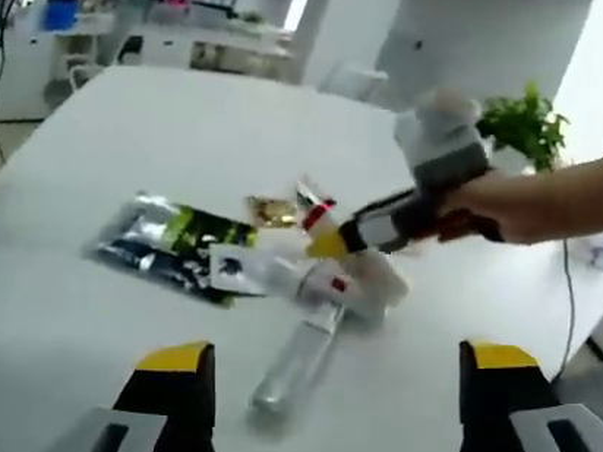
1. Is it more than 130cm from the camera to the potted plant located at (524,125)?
Nope.
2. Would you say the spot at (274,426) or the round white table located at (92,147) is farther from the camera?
The round white table located at (92,147).
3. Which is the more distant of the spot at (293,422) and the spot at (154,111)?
The spot at (154,111).
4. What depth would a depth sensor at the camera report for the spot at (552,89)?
167.6cm.
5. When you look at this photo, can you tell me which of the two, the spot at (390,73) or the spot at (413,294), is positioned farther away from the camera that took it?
The spot at (390,73).
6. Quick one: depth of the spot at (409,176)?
65.6cm.
